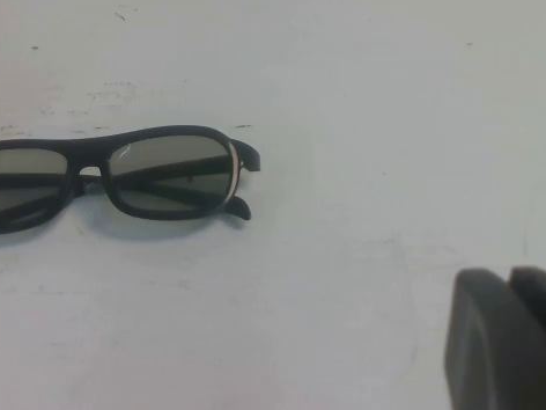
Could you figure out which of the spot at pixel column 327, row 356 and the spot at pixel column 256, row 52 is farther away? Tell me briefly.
The spot at pixel column 256, row 52.
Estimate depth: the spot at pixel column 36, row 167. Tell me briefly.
Approximately 0.321 meters.
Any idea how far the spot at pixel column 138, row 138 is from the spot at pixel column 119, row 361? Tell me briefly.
About 0.105 meters, straight-line.
